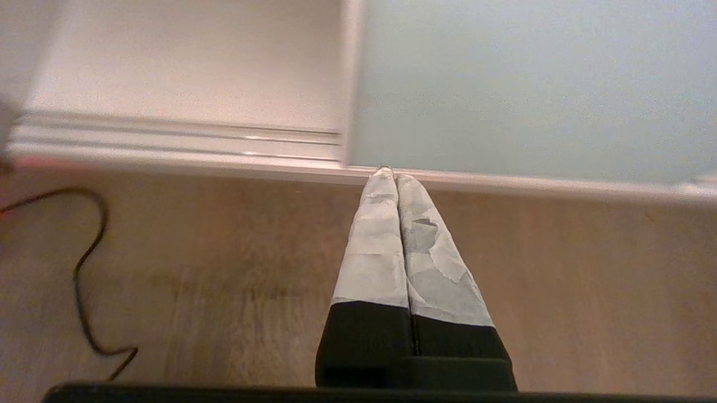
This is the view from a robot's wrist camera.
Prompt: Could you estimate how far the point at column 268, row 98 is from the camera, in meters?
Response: About 0.882 m.

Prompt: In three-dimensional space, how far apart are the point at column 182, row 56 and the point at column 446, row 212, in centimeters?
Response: About 77.3 cm.

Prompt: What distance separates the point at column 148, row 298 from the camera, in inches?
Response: About 31.5 in.

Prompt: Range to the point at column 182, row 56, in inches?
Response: About 35.2 in.

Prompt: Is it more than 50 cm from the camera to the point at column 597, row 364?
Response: Yep.

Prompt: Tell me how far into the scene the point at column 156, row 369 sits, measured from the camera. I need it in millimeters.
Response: About 760 mm.

